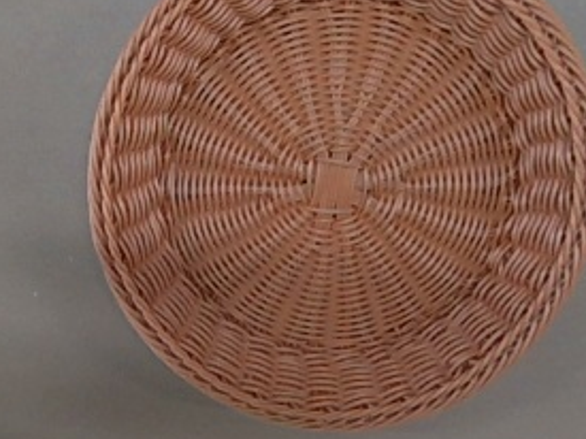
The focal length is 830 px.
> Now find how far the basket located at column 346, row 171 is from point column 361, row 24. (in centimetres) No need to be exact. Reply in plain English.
The segment joining point column 361, row 24 and the basket located at column 346, row 171 has a length of 9 cm.
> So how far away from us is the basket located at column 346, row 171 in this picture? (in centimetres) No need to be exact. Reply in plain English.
Measured from the camera, the basket located at column 346, row 171 is 52 cm away.
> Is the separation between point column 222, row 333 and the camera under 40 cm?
Nope.
